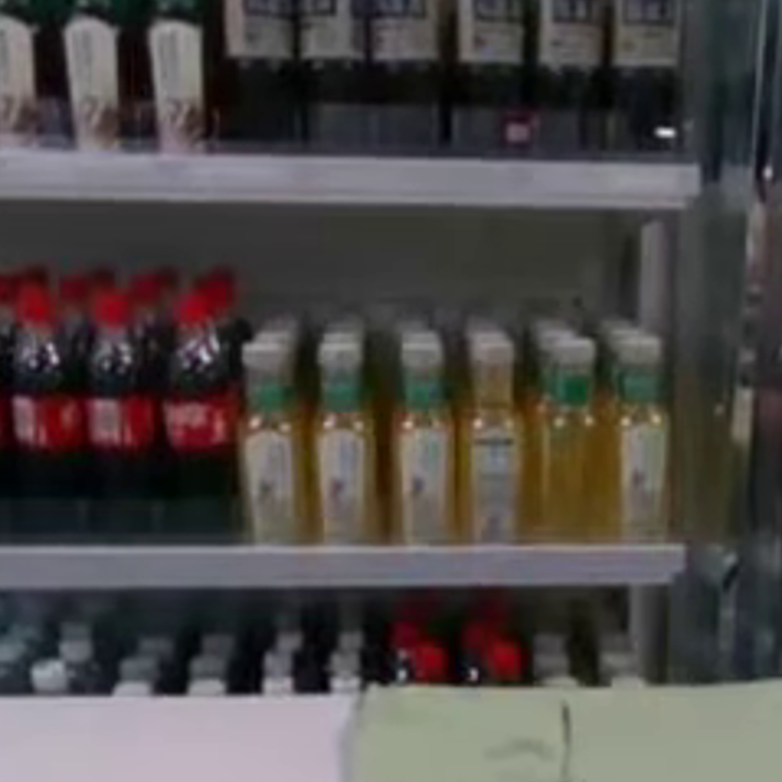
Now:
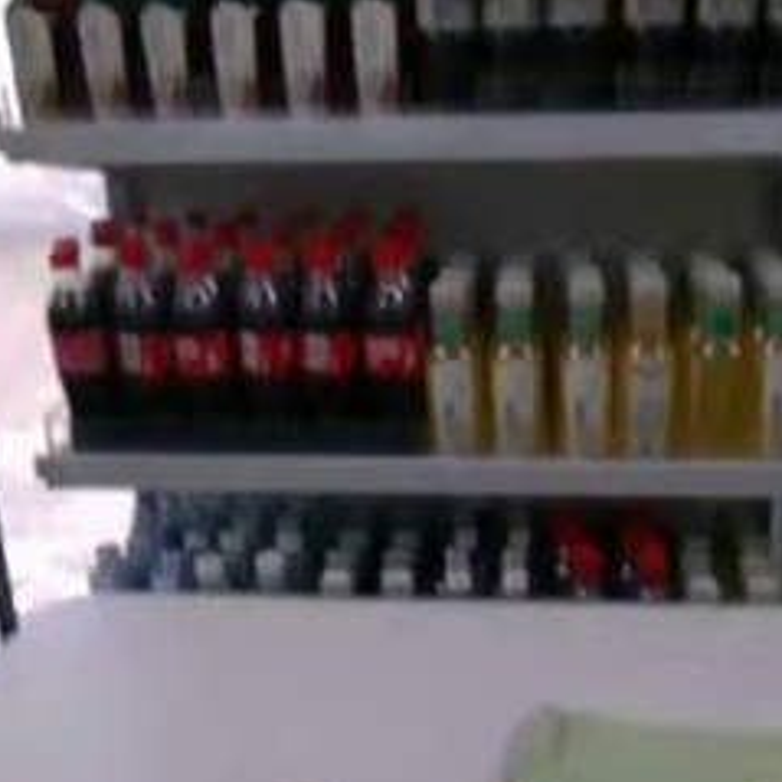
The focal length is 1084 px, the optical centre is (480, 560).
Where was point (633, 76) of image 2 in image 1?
[470, 120]
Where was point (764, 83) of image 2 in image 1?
[611, 133]
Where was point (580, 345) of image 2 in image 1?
[417, 414]
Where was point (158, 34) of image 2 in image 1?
out of view
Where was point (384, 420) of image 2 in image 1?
[188, 501]
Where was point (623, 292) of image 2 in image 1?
[464, 356]
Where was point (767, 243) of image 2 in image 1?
[615, 312]
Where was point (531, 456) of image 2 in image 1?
[362, 541]
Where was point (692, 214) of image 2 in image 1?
[533, 278]
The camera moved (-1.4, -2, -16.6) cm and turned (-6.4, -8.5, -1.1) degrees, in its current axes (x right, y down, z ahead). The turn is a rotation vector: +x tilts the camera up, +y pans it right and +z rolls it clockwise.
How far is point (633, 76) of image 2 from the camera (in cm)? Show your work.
Same point in image 1: (470, 120)
Lens distortion: small
Corrected for the turn = (470, 120) rotated by (6.4, 8.5, 1.1) degrees = (646, -33)
Parallax in y = -33 − 76 = -109 px
Pixels from centre = -33 − 560 = -593 px
Depth = (focal length × move down − pixels from centre × move ahead) / parallax = (1084 × (-2) − (-593) × (-16.6)) / (-109) = (-2168 − 9843.8) / (-109) = -12011.8 / (-109) = 110.2 cm
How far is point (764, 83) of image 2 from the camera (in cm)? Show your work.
Same point in image 1: (611, 133)
Lens distortion: small
Corrected for the turn = (611, 133) rotated by (6.4, 8.5, 1.1) degrees = (801, -26)
Parallax in y = -26 − 83 = -109 px
Pixels from centre = -26 − 560 = -586 px
Depth = (focal length × move down − pixels from centre × move ahead) / parallax = (1084 × (-2) − (-586) × (-16.6)) / (-109) = (-2168 − 9727.6) / (-109) = -11895.6 / (-109) = 109.1 cm
